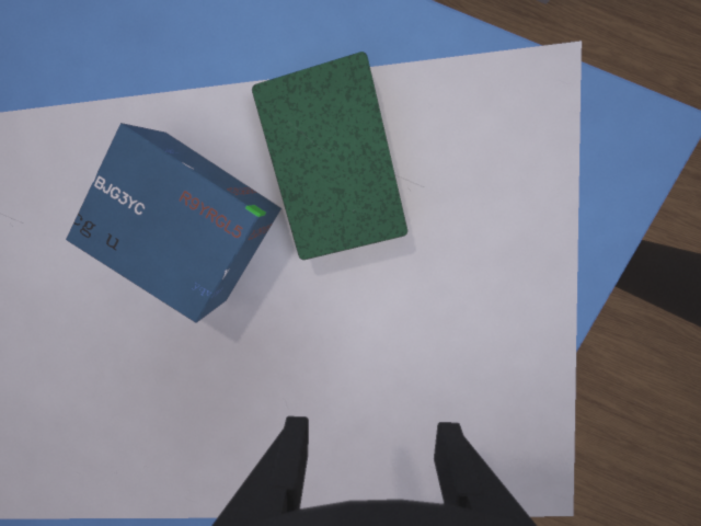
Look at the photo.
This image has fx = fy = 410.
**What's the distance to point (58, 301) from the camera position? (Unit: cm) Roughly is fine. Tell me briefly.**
The range from the camera to point (58, 301) is 28 cm.

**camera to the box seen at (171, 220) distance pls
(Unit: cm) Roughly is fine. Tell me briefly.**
Relative to the camera, the box seen at (171, 220) sits at a depth of 21 cm.

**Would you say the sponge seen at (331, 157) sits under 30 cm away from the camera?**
Yes

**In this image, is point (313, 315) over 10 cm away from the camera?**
Yes

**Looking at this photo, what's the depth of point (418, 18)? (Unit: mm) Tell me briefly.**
The estimated depth of point (418, 18) from the camera is 225 mm.

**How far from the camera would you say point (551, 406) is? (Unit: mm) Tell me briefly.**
The distance between the lens and point (551, 406) is 263 mm.

